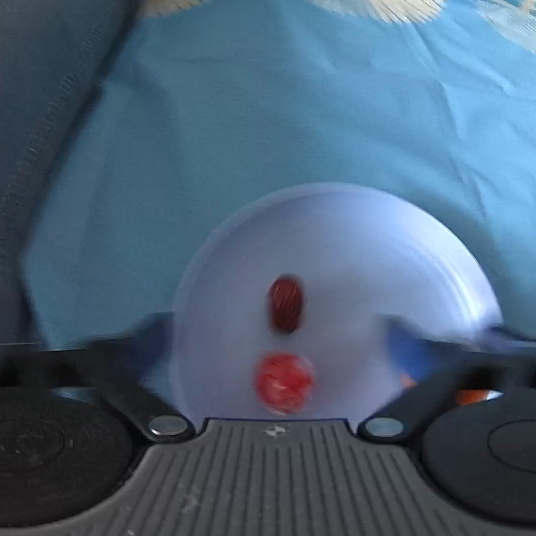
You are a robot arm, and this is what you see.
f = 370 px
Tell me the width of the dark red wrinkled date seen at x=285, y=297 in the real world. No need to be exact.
2 centimetres
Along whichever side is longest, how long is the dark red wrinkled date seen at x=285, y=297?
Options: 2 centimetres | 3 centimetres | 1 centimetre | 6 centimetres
3 centimetres
